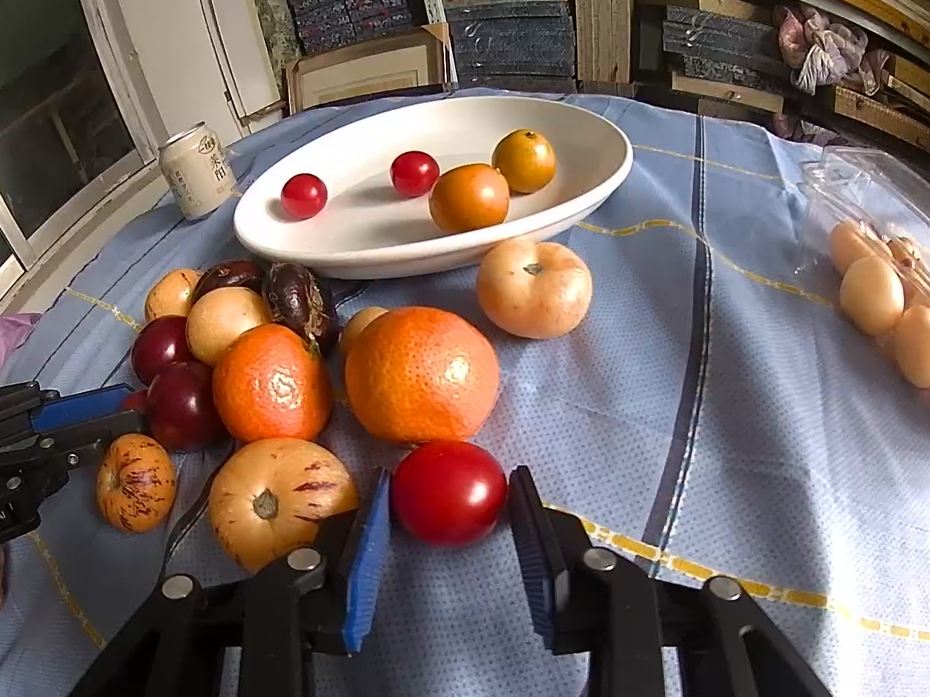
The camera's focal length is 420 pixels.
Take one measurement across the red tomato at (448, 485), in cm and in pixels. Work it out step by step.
Actual size ≈ 2.9 cm
Edge pixels: (448, 441), (448, 545)
Apparent size = 545 - 441 = 104 px
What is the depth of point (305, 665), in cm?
5.1
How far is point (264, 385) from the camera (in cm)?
12.7
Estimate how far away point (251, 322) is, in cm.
15.8
